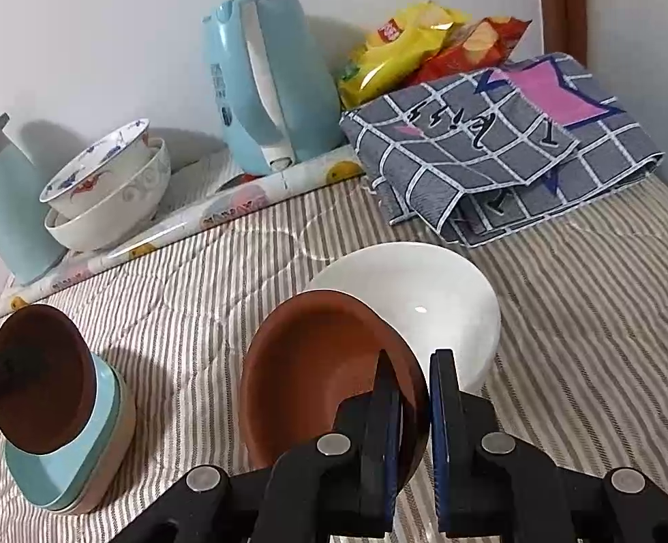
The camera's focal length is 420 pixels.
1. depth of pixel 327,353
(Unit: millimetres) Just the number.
136
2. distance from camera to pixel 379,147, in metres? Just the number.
0.349
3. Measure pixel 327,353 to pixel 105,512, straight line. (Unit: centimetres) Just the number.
27.3
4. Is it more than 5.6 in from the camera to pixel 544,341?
yes
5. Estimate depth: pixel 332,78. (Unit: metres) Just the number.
0.456
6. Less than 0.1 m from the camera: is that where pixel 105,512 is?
no
